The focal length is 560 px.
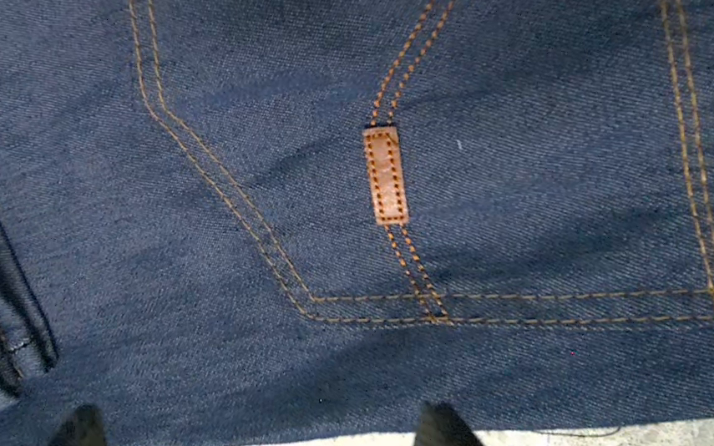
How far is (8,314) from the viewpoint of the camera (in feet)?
0.670

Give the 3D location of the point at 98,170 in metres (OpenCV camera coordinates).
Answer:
(-0.089, -0.016, 0.182)

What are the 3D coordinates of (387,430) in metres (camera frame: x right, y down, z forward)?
(0.007, 0.057, 0.189)

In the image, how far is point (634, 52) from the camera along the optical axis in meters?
0.143

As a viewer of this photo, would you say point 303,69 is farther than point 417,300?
No

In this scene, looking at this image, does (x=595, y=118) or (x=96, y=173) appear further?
(x=96, y=173)

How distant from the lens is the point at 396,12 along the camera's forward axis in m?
0.145

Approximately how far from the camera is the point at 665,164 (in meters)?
0.157

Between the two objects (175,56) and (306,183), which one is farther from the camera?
(306,183)

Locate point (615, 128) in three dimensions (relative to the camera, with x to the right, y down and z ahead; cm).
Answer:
(6.2, -2.3, 15.2)

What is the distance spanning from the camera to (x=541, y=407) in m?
0.180

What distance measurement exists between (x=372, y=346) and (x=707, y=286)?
8.8cm

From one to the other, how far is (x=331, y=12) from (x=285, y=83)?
25 mm

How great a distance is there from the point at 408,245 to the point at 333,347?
4.1cm

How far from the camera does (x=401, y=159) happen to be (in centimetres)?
16.8

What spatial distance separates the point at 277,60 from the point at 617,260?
10.2cm

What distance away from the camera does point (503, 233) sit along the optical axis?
0.172 m

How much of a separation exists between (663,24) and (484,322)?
0.282 ft

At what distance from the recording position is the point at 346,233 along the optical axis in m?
0.180

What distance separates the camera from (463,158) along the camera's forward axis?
164 mm

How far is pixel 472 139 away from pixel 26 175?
15.1cm
